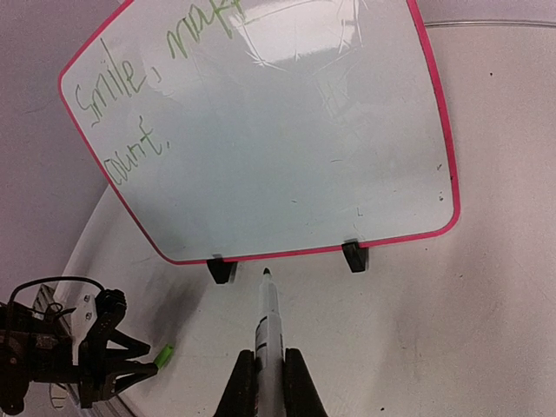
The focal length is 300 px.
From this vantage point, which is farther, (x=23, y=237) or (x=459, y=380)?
(x=23, y=237)

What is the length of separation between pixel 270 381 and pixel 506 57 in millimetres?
474

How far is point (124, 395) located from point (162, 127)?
1.211 ft

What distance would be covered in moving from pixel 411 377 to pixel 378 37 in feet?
0.839

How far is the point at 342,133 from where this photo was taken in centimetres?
20.9

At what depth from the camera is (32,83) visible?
20.56 inches

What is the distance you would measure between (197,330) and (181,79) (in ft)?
0.911

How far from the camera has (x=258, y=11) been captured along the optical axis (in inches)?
6.76

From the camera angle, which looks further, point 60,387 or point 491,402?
point 60,387

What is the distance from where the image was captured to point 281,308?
0.974 ft

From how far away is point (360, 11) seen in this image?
0.506 ft

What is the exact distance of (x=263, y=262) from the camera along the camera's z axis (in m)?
0.336

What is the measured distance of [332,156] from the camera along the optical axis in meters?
0.223

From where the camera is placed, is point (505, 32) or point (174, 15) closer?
point (174, 15)

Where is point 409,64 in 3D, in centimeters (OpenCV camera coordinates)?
(8.9, -9.3, 16.5)

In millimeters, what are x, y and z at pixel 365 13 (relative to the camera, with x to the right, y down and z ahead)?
(58, -122, 154)

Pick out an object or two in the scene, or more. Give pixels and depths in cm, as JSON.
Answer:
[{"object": "grey marker", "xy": [269, 321], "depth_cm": 10.8}]

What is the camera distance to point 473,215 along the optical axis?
240 millimetres
